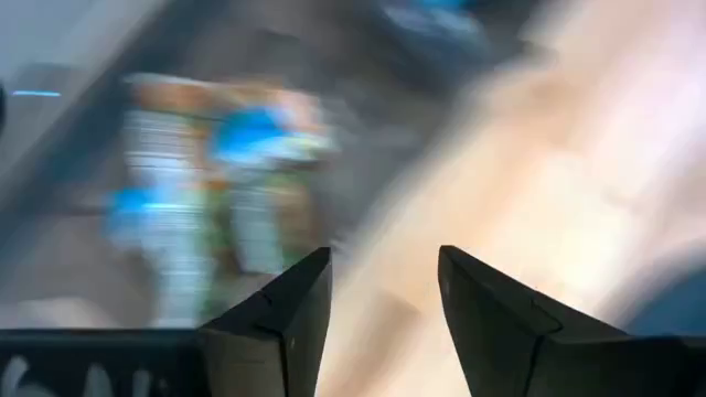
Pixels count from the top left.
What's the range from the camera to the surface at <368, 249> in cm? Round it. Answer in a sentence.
The depth is 23 centimetres.
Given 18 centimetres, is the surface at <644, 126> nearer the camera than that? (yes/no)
no
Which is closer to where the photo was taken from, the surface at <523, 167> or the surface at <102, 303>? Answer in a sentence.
The surface at <102, 303> is nearer the lens.
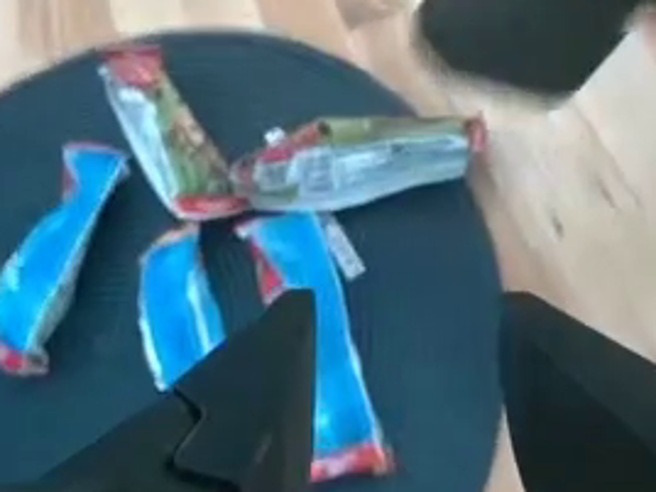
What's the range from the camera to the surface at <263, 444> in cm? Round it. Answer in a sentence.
The depth is 7 centimetres.
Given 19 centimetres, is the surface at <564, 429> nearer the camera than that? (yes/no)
yes
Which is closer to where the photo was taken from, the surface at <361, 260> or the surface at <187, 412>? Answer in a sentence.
The surface at <187, 412> is nearer the lens.
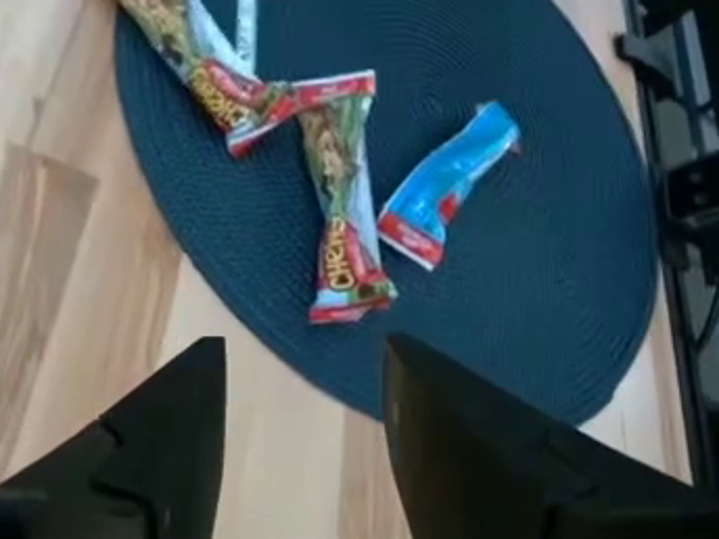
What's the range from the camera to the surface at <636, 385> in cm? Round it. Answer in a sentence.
The depth is 43 centimetres.
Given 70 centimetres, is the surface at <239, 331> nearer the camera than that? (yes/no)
yes
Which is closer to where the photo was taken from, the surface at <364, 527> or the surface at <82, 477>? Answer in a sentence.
The surface at <82, 477> is nearer the lens.
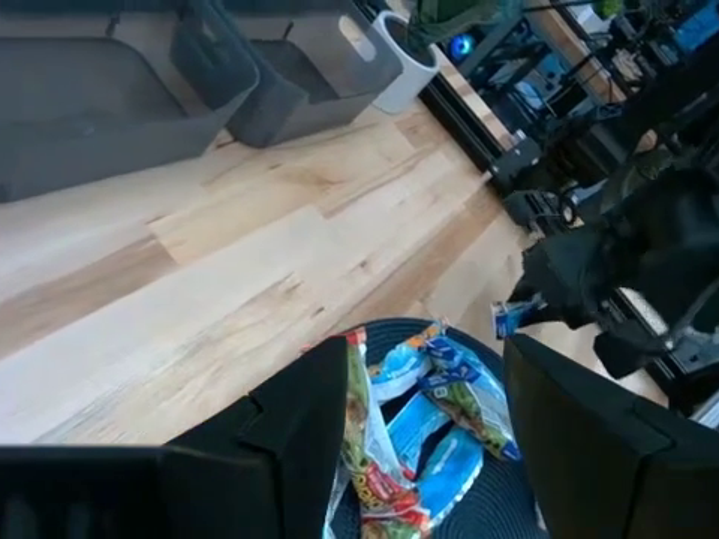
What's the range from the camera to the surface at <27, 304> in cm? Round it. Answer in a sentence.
The depth is 27 centimetres.
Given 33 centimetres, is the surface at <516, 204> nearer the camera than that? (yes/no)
no
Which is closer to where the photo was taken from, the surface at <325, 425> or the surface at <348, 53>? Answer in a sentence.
The surface at <325, 425> is nearer the lens.
